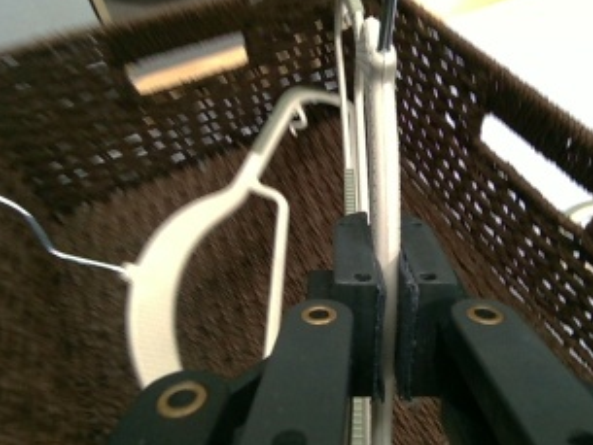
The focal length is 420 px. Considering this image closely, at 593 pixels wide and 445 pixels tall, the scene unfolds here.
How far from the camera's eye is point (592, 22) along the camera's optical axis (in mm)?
447

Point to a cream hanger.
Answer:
(383, 136)

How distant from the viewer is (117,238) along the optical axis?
30.2cm

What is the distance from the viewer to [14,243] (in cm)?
23.3

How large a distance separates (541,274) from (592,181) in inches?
2.81

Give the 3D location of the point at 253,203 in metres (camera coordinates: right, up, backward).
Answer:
(-0.030, 0.014, -0.313)

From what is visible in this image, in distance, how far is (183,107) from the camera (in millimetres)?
305

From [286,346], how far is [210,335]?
0.21 metres

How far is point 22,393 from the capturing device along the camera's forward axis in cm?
18.5

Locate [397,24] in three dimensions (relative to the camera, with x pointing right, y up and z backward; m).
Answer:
(0.066, 0.129, -0.268)

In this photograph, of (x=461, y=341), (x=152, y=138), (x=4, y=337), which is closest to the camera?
(x=461, y=341)

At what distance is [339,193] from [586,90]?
27.6cm

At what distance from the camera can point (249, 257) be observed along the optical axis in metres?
0.29

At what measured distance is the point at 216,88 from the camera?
306mm

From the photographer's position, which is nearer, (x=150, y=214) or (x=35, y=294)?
(x=35, y=294)

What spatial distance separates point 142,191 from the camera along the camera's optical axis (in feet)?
1.06

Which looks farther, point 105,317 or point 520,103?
point 105,317

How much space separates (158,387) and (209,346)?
0.663 ft
